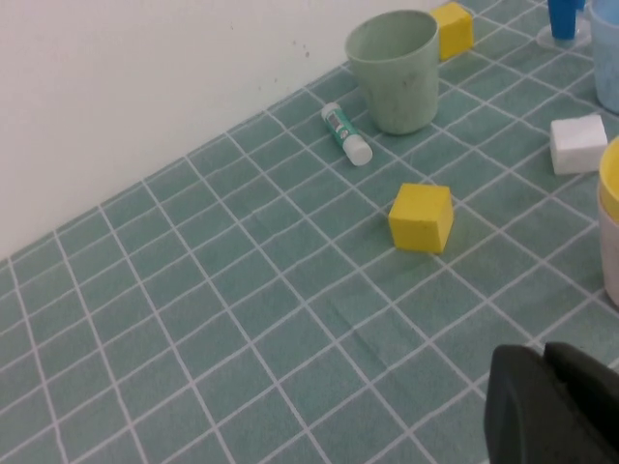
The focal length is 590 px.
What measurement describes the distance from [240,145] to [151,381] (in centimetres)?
25.9

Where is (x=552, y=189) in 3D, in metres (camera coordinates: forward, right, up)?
(0.436, 0.178, 0.035)

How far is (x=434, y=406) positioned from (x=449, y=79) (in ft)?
1.109

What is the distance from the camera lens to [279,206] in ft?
1.660

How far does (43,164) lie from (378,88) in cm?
30.5

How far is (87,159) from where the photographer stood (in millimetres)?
549

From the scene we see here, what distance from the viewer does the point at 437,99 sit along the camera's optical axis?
52.4 cm

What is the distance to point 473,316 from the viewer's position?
0.381 m

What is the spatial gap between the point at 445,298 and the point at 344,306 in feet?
0.227

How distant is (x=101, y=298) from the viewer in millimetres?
488

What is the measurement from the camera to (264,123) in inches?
23.55

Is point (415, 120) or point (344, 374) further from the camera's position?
point (415, 120)

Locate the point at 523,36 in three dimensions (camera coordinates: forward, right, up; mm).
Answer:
(582, 208, 198)

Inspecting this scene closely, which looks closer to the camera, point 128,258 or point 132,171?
point 128,258

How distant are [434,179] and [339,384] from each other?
0.192 m

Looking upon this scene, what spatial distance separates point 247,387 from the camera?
1.283 feet

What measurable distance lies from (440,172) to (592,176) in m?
0.111

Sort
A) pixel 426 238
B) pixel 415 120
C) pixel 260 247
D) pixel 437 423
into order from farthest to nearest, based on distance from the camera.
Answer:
1. pixel 415 120
2. pixel 260 247
3. pixel 426 238
4. pixel 437 423

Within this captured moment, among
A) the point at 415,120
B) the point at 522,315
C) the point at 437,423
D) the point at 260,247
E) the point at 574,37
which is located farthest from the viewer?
the point at 574,37

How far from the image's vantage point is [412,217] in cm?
40.5

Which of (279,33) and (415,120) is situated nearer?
(415,120)

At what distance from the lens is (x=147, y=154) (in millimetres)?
577

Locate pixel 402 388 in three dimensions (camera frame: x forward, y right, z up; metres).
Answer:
(0.361, 0.056, -0.092)
